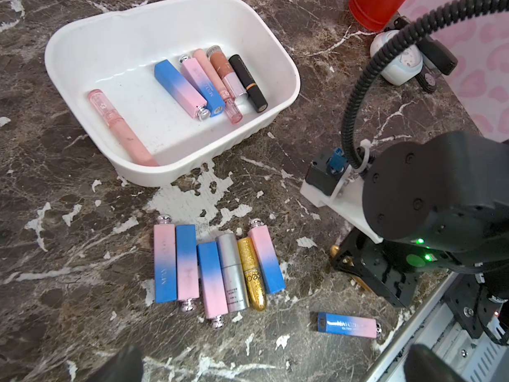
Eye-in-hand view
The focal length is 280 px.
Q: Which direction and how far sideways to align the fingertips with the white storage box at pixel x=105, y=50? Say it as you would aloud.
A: left: eighteen centimetres
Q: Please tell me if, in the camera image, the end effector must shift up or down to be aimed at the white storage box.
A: up
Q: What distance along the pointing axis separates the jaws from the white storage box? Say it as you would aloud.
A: twenty-seven centimetres
